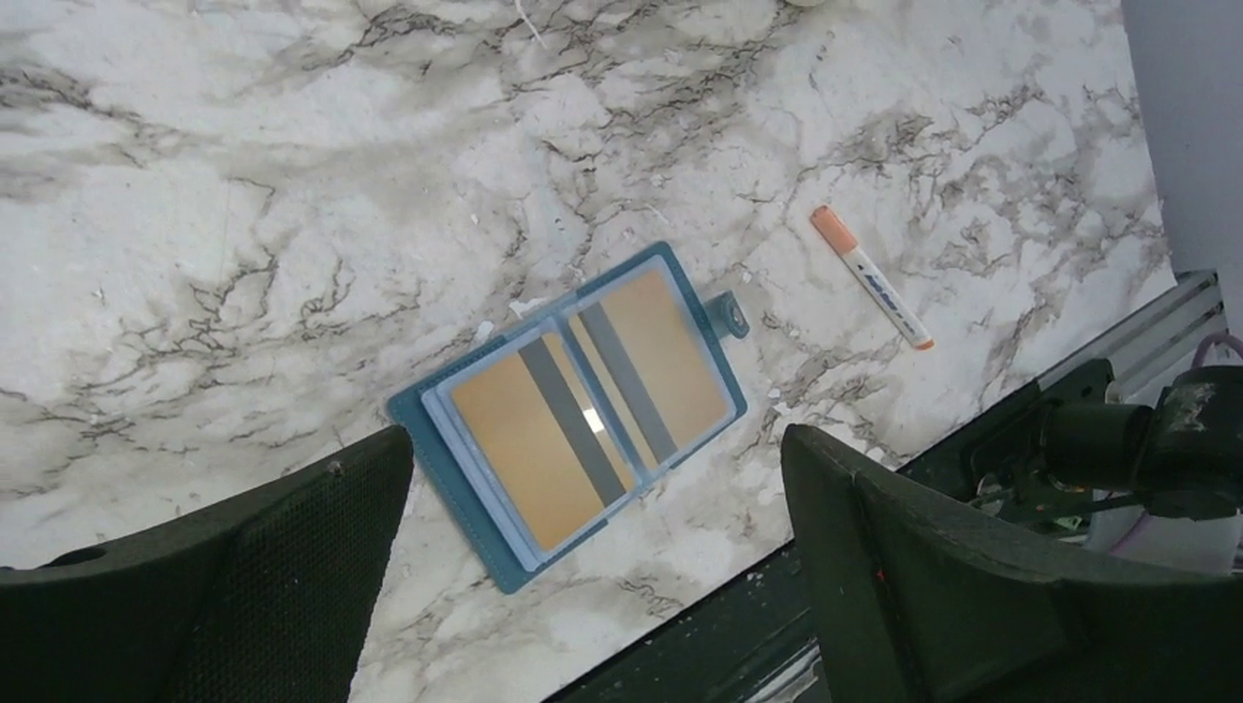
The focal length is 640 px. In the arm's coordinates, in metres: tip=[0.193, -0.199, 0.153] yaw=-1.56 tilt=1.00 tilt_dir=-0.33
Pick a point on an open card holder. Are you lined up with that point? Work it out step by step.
Open card holder: pixel (499, 564)
Where the gripper would land if lowered straight down: (460, 417)
Offset right in the image ≈ 0.019 m
Offset up in the image ≈ -0.065 m
Image right, in the arm's axes = (cos(yaw), sin(yaw)) = (cos(-1.56), sin(-1.56)) = (0.011, -1.000)
Image up, in the arm's axes = (-sin(yaw), cos(yaw)) = (1.000, 0.011)
Move = offset right · image right + offset up · image up = 0.019 · (0.011, -1.000) + (-0.065) · (1.000, 0.011) = (-0.065, -0.020) m
Goal = tip + move = (0.193, -0.199) + (-0.065, -0.020) = (0.128, -0.219) m
Distance to move = √((-0.065)² + (-0.020)²) = 0.068 m
Lined up (within 0.02 m)? 0.068 ≥ 0.02, so no
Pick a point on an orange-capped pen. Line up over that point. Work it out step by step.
Orange-capped pen: pixel (874, 274)
Where the gripper would land if lowered straight down: (460, 417)
Offset right in the image ≈ 0.250 m
Offset up in the image ≈ 0.081 m
Image right, in the arm's axes = (cos(yaw), sin(yaw)) = (cos(-1.56), sin(-1.56)) = (0.011, -1.000)
Image up, in the arm's axes = (-sin(yaw), cos(yaw)) = (1.000, 0.011)
Move = offset right · image right + offset up · image up = 0.250 · (0.011, -1.000) + 0.081 · (1.000, 0.011) = (0.084, -0.249) m
Goal = tip + move = (0.193, -0.199) + (0.084, -0.249) = (0.277, -0.448) m
Distance to move = √(0.084² + (-0.249)²) = 0.263 m
Lined up to begin with (within 0.02 m)? 0.263 ≥ 0.02, so no
